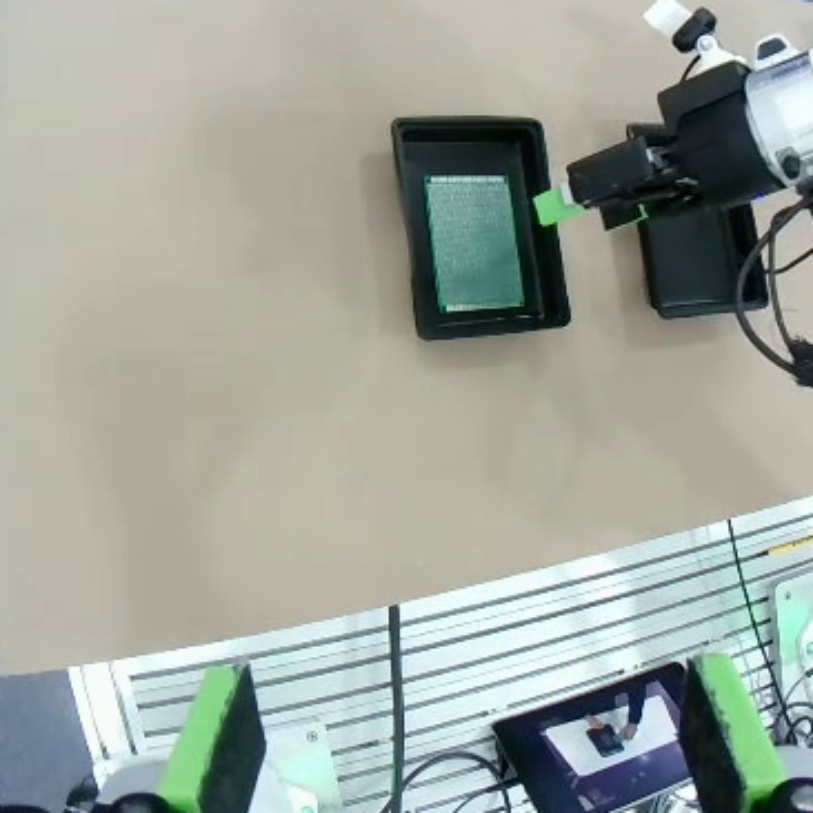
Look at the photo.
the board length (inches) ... 4.7
